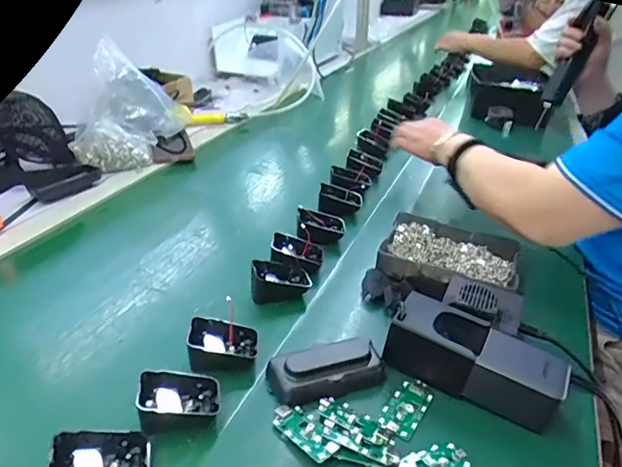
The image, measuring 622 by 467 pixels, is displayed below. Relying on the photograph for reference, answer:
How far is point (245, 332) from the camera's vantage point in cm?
49.9

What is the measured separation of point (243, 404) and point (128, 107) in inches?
23.74

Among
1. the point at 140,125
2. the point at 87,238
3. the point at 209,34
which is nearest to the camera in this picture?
the point at 87,238

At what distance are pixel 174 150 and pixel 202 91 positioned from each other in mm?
246

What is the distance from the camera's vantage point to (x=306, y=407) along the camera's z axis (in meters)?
0.428

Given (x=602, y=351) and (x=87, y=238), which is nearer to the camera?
(x=602, y=351)

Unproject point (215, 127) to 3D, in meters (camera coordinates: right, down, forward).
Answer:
(-0.224, -0.249, 1.142)

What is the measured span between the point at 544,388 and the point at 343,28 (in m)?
1.734

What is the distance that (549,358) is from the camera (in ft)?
1.447

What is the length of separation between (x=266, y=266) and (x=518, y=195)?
12.68 inches

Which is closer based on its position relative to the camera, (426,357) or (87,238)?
(426,357)

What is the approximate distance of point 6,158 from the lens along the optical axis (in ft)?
2.829

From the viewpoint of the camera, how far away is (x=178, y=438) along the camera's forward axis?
414 mm

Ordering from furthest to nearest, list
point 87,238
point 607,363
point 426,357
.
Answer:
1. point 87,238
2. point 607,363
3. point 426,357

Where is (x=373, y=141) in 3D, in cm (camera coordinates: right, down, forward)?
(12.5, -18.6, 98.9)

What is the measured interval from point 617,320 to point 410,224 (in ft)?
0.998

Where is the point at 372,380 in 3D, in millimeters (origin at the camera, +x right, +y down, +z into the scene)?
(57, 137, 455)

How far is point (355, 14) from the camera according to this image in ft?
5.977

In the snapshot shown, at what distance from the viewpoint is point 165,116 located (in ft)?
2.860

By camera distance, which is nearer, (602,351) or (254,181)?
(602,351)

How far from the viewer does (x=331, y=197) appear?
2.452 feet

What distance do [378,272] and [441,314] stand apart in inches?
4.87

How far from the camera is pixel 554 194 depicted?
58.6 centimetres
